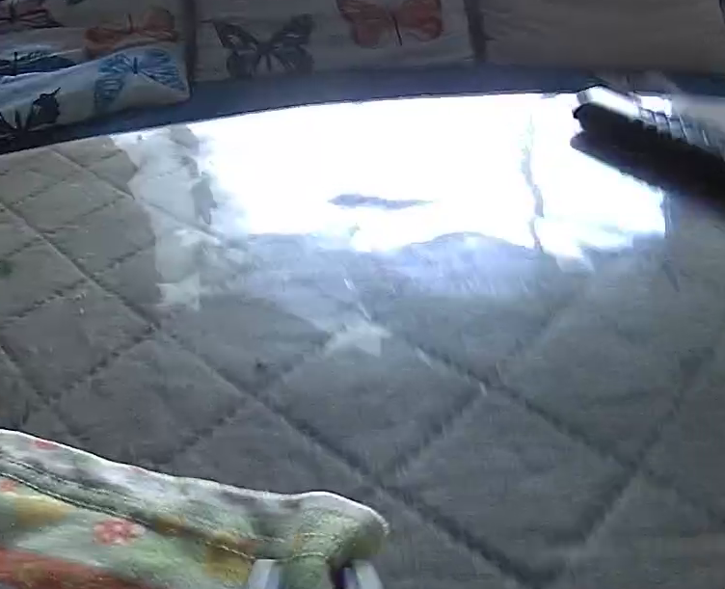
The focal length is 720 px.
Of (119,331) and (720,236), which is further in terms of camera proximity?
(720,236)

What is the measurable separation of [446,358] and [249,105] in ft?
3.976

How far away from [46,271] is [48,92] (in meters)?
1.259

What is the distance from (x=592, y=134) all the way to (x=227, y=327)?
0.762 feet

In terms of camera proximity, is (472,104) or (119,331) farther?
(472,104)

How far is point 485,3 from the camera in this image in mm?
1486

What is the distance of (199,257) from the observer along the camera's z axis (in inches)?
11.12

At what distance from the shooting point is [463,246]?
27.8cm

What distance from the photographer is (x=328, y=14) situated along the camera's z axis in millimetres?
1455

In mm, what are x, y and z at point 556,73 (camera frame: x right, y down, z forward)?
(417, -482, 1457)

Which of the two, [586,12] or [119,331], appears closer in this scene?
[119,331]

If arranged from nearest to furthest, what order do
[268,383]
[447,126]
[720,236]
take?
1. [268,383]
2. [720,236]
3. [447,126]

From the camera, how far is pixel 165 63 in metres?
1.461

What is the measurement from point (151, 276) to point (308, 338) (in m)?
0.078

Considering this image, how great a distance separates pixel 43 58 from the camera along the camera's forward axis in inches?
56.21

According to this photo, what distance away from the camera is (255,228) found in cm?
29.8

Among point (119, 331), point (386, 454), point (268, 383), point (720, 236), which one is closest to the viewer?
point (386, 454)

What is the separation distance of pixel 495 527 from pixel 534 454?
27 millimetres

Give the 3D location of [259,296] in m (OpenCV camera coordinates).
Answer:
(-0.037, 0.000, 0.258)

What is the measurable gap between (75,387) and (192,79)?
1.415 m

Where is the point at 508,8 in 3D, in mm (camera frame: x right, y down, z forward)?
(325, -636, 1474)

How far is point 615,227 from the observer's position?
0.287 m

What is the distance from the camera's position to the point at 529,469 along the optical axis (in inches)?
7.30
